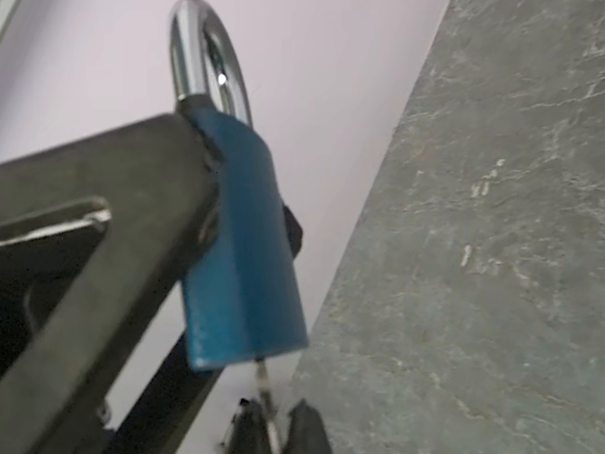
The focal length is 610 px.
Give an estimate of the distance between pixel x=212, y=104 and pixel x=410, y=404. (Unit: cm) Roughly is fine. 40cm or so.
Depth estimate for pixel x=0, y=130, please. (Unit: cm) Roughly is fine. Around 54cm.
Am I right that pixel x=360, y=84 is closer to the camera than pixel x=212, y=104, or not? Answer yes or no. no
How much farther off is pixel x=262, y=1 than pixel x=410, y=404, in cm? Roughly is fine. My estimate is 12cm.
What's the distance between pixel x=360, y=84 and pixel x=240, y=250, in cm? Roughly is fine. My estimate is 57cm.
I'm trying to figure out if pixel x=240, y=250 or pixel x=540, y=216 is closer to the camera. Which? The nearer one is pixel x=240, y=250.
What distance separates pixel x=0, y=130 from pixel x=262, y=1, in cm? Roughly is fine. Best guess: 27cm.
